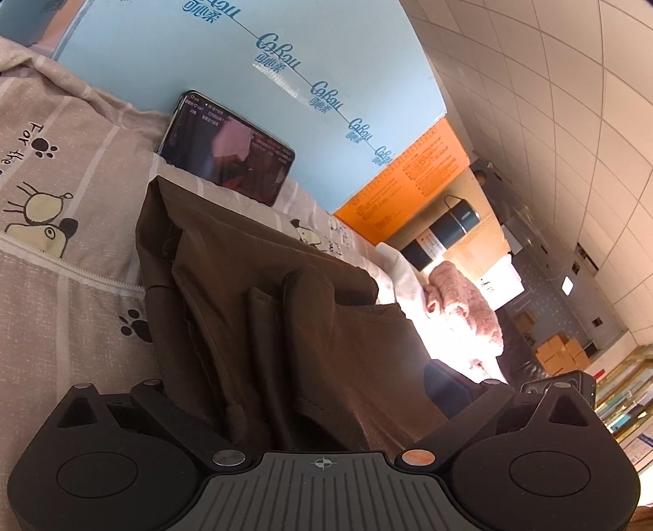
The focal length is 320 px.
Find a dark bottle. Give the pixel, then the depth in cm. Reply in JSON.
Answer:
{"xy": [442, 233], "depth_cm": 66.6}

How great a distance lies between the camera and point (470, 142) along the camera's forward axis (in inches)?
220.50

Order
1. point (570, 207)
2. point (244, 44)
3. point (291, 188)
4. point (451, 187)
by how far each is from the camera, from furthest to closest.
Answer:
point (570, 207)
point (451, 187)
point (291, 188)
point (244, 44)

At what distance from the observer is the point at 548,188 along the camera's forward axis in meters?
3.826

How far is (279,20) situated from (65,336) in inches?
10.98

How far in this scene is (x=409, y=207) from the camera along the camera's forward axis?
66.5cm

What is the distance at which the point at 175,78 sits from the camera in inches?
8.51

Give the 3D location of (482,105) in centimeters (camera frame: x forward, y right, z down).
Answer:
(388.8, 225.1, -234.4)

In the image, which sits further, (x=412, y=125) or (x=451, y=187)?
(x=451, y=187)

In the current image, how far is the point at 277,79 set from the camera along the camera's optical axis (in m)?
0.275

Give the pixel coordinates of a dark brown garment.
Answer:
[279,315]

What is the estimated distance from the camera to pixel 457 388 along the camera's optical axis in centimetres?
10.3

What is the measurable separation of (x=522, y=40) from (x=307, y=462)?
10.711ft

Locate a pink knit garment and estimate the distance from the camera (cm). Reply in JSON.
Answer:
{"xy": [461, 307], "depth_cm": 46.9}

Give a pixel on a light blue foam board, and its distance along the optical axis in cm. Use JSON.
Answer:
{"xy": [258, 86], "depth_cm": 27.1}

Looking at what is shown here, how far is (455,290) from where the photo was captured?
1.596 ft

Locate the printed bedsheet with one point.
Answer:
(42, 299)

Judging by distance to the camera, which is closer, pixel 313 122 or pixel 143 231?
pixel 143 231

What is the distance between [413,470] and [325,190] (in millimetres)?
444

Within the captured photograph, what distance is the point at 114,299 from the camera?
0.129 metres

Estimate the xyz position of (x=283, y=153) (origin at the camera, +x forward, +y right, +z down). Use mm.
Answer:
(350, -48, -128)

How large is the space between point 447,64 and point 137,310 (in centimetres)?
498.2

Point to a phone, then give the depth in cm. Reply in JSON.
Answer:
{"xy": [226, 159], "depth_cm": 29.2}
